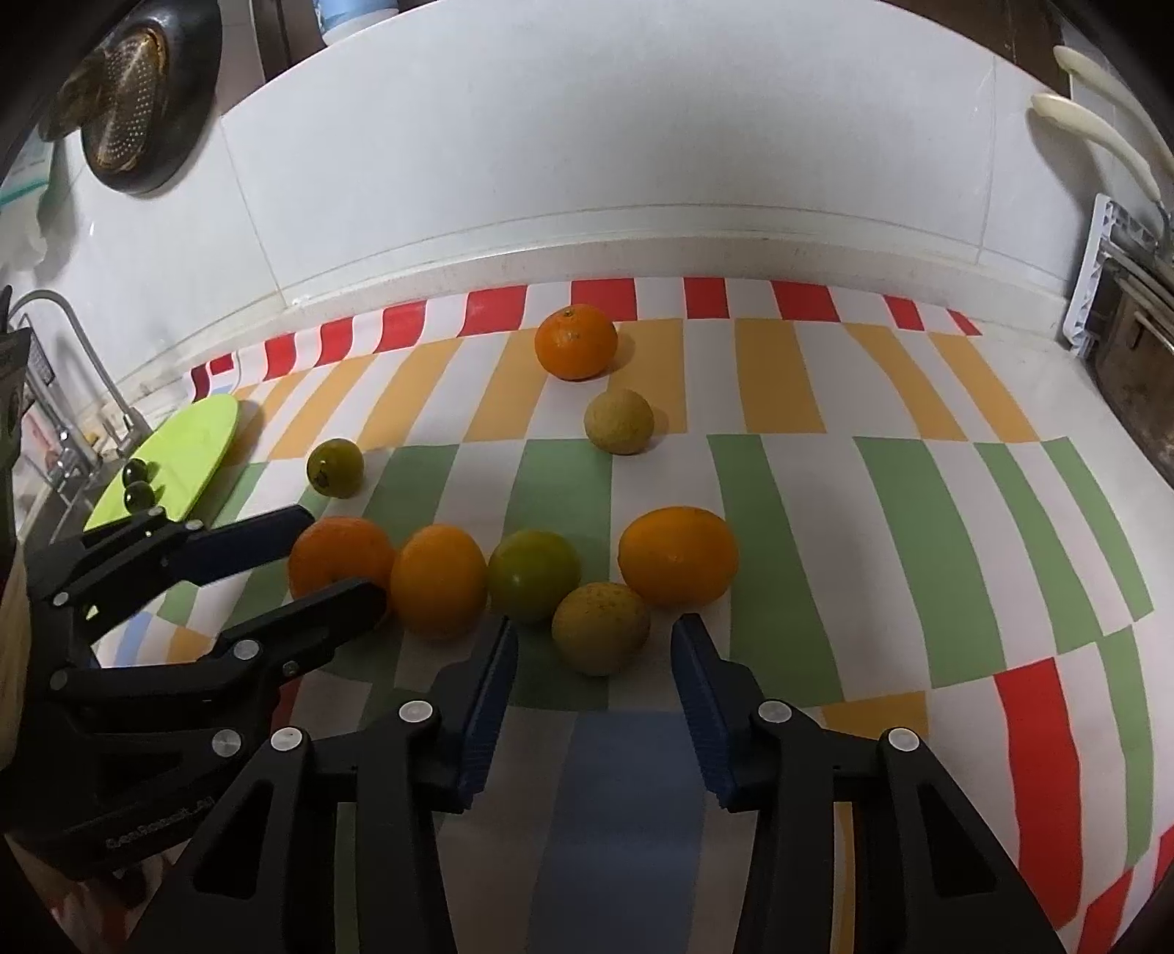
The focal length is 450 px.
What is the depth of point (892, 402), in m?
0.191
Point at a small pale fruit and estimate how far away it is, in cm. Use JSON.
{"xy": [617, 422], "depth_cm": 17.4}
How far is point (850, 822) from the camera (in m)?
0.085
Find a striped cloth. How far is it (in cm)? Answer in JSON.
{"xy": [939, 574], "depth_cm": 12.9}
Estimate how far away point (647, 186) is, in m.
0.242
